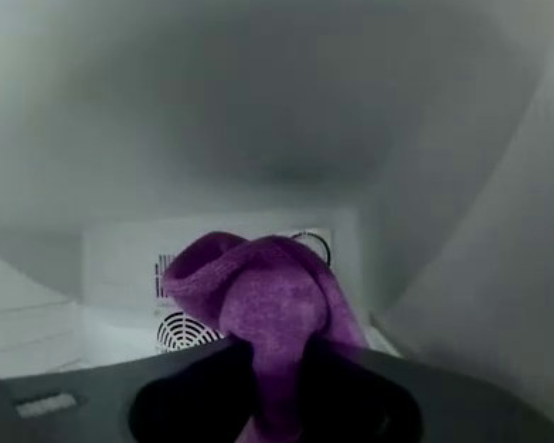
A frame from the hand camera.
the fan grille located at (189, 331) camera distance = 0.18 meters
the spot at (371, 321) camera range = 0.14 meters
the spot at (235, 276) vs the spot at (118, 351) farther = the spot at (118, 351)
